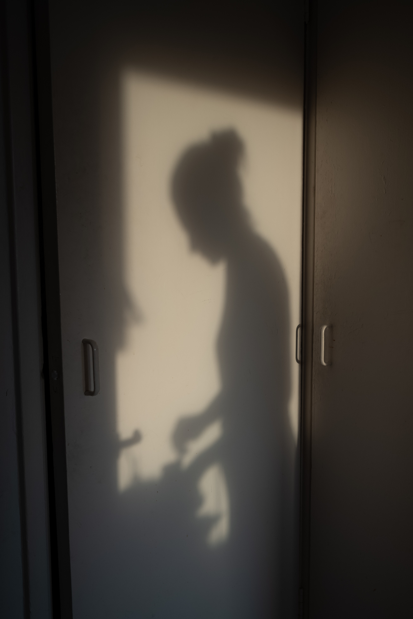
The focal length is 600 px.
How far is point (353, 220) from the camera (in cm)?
151.7
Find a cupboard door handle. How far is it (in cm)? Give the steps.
Location: (93, 364)
Opposite edges: (90, 340), (94, 395)
Size in the image = √((94 - 90)² + (395 - 340)²) = 55 px
Actual size ≈ 11.8 cm
Distance = focal length × actual size / size in the image = 600 × 11.8 / 55 = 128.7 cm
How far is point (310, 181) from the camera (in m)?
1.605
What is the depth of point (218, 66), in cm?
141.9
